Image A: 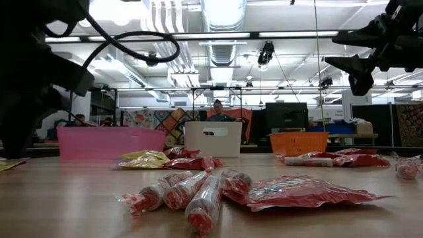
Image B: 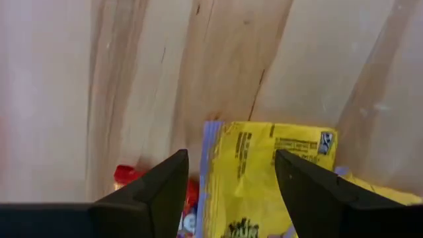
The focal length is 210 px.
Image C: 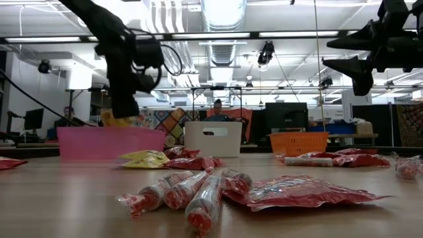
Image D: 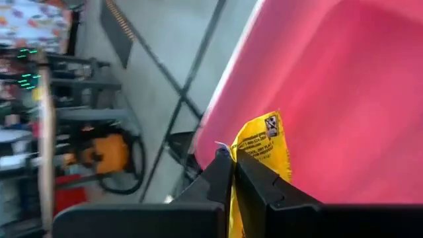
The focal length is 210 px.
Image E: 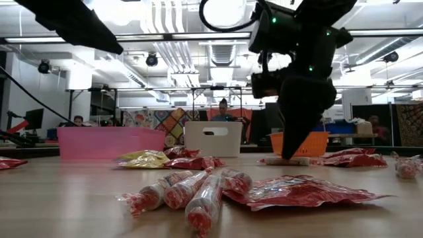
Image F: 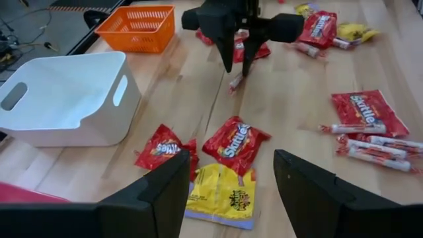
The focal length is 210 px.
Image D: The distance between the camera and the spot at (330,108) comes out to 17.9 cm.
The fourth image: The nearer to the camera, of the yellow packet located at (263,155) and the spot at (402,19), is the yellow packet located at (263,155).
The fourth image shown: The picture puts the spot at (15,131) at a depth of 288.2 cm.
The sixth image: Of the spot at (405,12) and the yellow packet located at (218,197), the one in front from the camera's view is the yellow packet located at (218,197).
